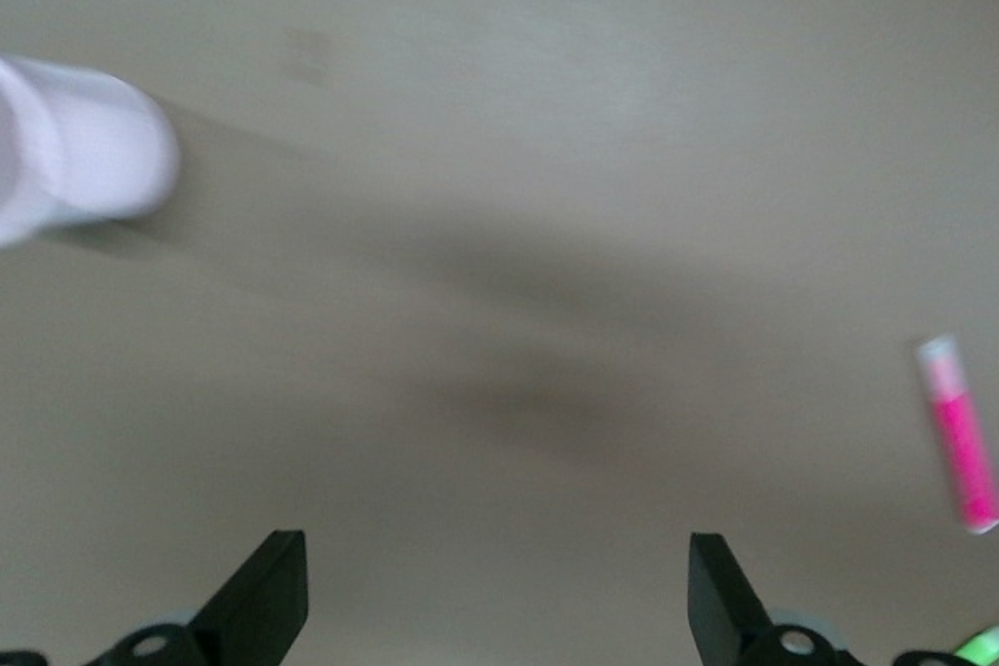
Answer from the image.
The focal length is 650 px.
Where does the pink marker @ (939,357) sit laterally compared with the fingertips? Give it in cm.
right by 25 cm

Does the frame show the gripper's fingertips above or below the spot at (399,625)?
above

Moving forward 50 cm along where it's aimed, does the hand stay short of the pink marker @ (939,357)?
no

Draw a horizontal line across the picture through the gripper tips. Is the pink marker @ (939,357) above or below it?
above

